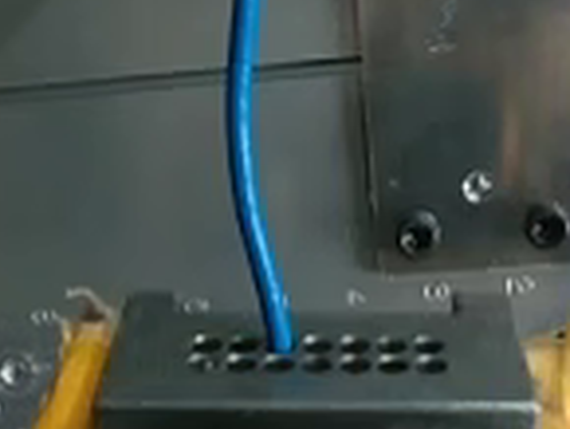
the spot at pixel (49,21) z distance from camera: 290 millimetres
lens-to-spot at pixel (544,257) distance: 281 millimetres
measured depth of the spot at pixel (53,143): 295 millimetres
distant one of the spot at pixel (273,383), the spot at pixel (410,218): The spot at pixel (410,218)
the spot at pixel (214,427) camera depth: 111 millimetres
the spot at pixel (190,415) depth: 111 millimetres
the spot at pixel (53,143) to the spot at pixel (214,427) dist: 195 millimetres
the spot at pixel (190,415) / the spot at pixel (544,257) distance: 184 millimetres
